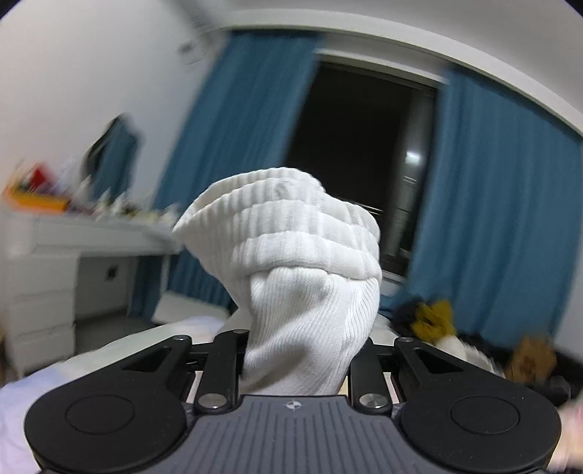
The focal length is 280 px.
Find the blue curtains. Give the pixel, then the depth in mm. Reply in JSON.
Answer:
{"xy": [494, 219], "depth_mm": 1415}

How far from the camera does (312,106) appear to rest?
192.7 centimetres

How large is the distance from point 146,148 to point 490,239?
2391 millimetres

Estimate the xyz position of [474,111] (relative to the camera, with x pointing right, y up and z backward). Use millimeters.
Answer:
(1234, 872, -1438)

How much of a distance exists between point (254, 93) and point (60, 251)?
5.474 feet

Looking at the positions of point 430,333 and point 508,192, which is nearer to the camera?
point 430,333

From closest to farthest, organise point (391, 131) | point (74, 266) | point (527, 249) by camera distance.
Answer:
point (74, 266)
point (527, 249)
point (391, 131)

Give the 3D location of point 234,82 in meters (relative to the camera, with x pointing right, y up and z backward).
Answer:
(-0.453, 1.233, -1.922)

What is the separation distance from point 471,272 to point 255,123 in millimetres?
1760

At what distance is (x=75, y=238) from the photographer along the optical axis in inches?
38.62

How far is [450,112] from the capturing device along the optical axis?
148.3 cm

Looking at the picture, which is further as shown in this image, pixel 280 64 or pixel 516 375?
pixel 280 64

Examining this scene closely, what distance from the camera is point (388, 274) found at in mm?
1687

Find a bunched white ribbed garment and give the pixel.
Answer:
(291, 271)

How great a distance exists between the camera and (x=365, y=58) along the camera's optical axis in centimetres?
175.5

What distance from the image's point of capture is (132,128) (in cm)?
151.3

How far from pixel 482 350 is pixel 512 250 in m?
0.683

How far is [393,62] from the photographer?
170.2 cm

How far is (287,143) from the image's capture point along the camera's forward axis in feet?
6.146
